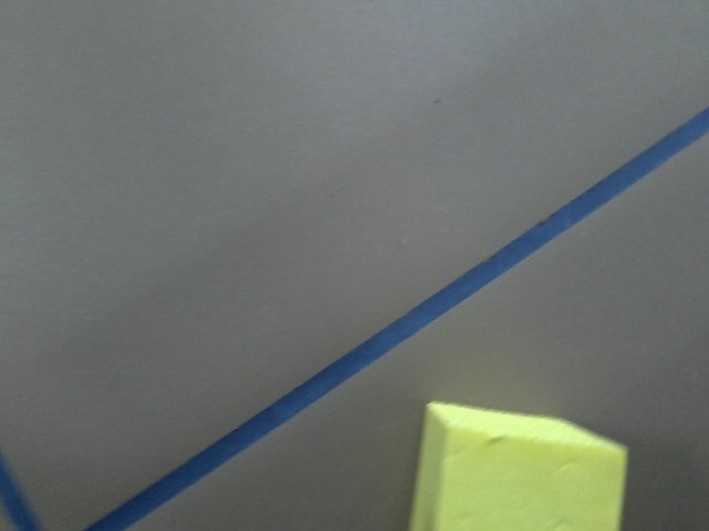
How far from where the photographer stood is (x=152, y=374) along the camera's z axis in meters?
0.23

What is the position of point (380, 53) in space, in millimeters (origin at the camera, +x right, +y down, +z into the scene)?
(13, -103, 253)

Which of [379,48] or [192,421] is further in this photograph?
[379,48]

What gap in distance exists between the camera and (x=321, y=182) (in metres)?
0.24

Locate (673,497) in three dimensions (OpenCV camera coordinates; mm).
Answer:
(142, 103, 228)

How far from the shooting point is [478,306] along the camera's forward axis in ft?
0.78

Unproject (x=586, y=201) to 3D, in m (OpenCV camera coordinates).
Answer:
(0.110, -0.030, 0.245)

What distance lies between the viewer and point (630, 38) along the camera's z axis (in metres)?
0.26

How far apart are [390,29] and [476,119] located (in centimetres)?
6.2

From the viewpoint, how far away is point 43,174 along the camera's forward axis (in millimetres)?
244

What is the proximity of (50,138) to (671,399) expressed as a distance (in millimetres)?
314

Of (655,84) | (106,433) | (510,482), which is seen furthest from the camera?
(655,84)

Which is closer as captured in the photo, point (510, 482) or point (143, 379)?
point (510, 482)

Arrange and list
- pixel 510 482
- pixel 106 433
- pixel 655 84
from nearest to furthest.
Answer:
pixel 510 482 → pixel 106 433 → pixel 655 84

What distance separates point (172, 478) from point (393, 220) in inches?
6.00

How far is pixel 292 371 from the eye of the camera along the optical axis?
23.4cm

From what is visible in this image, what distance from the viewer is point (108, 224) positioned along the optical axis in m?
0.24

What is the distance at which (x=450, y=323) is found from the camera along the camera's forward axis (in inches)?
9.33

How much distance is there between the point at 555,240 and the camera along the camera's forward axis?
242mm

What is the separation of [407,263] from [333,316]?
0.137 feet

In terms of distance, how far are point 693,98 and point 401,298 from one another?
17.4 cm

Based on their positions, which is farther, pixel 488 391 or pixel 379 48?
pixel 379 48

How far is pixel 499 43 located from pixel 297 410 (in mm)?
201
